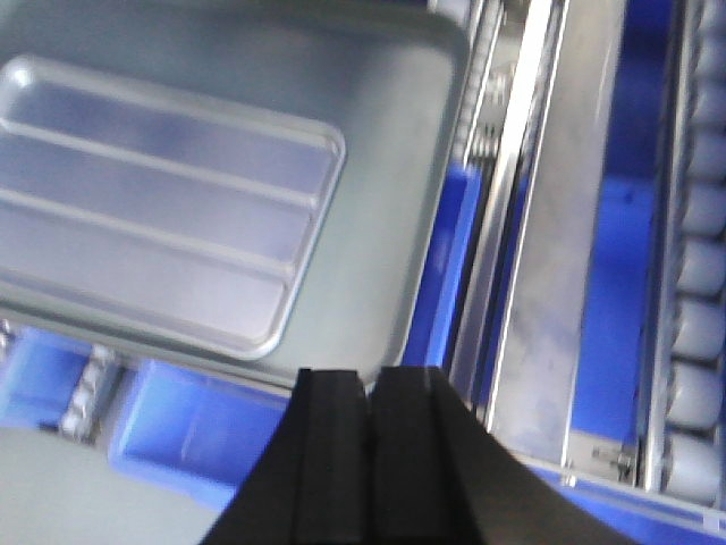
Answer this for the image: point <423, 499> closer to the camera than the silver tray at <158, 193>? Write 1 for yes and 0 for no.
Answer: 1
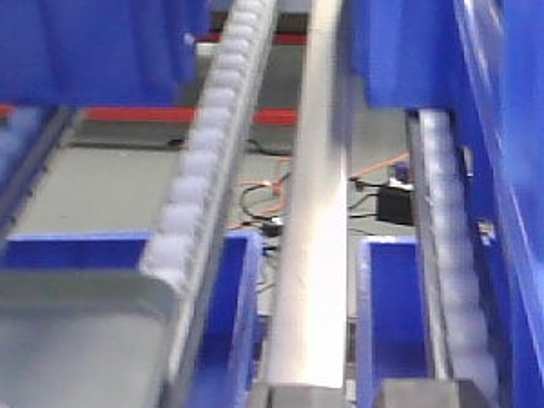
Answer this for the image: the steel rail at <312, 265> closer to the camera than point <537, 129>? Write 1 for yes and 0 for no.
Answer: 0
